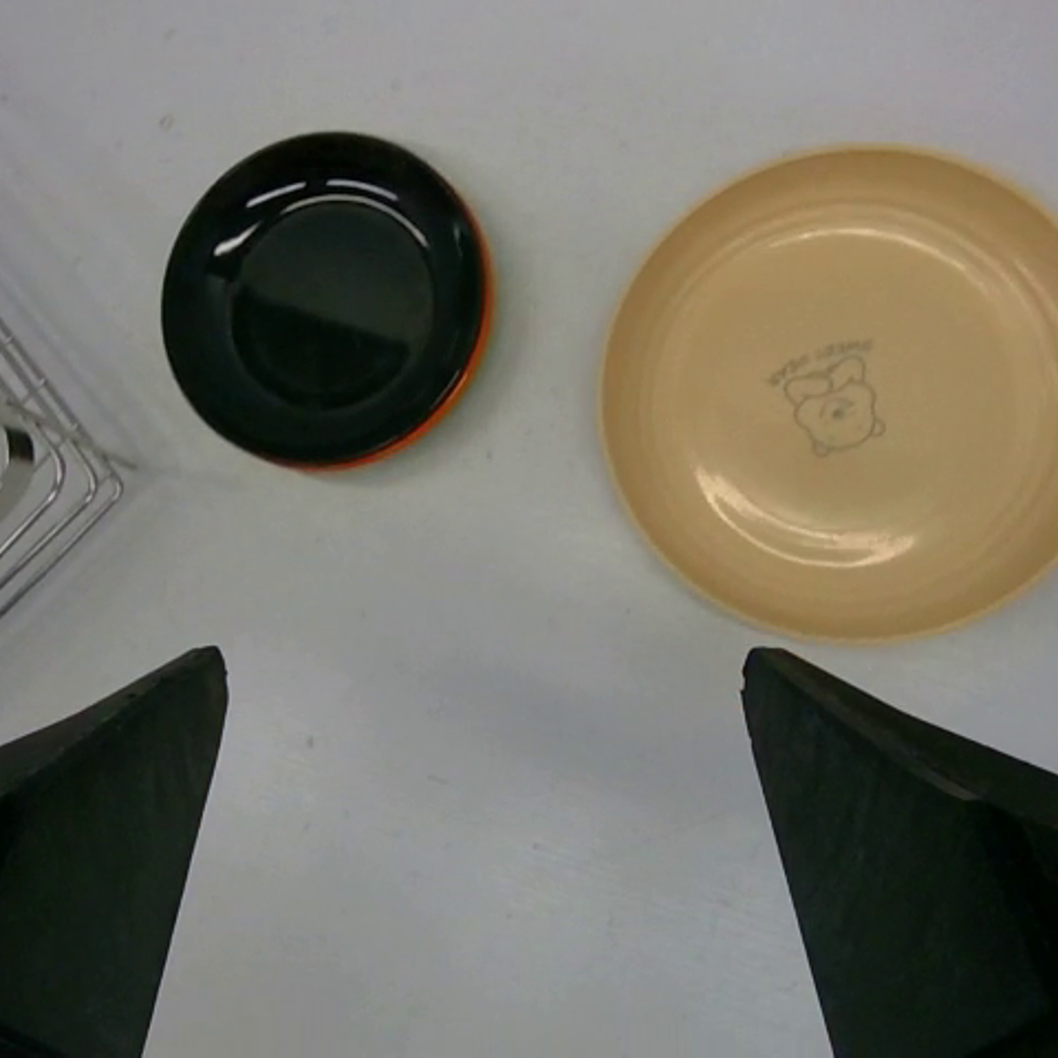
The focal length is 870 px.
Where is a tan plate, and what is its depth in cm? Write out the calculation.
Pixel: (867, 386)
Opposite edges: (685, 574), (1045, 214)
Span in pixels = √((1045 − 685)² + (574 − 214)²) = 509 px
Actual span ≈ 19.5 cm
Depth = focal length × actual span / span in pixels = 870 × 19.5 / 509 = 33.3 cm
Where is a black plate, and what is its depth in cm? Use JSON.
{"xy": [327, 298], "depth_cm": 39.2}
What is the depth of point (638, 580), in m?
0.376
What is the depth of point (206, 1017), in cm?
40.5
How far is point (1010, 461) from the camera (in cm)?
34.3
